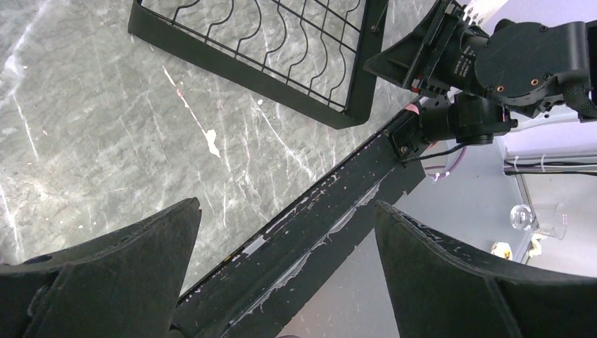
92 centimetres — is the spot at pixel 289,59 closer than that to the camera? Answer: Yes
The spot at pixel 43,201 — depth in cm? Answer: 26.5
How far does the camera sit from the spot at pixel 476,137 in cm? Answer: 45.7
